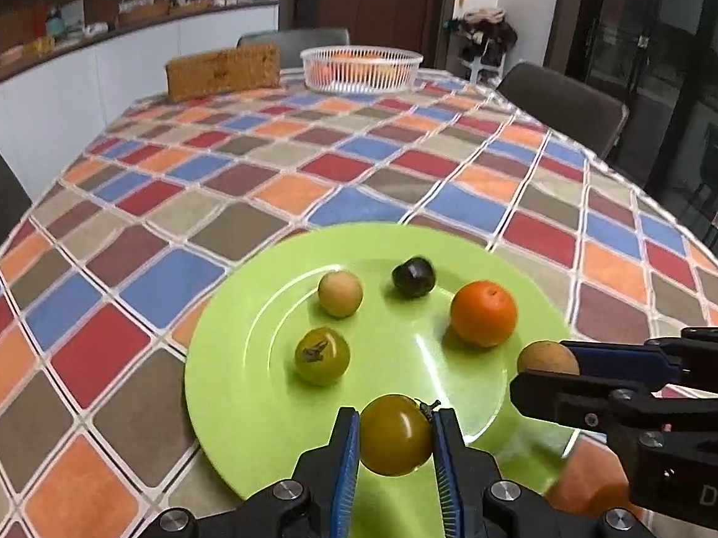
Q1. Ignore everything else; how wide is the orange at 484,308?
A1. I'd put it at 39mm.

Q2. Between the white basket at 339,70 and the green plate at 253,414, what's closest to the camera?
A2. the green plate

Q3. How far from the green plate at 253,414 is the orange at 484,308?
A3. ~133mm

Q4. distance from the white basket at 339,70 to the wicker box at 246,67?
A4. Estimated: 204mm.

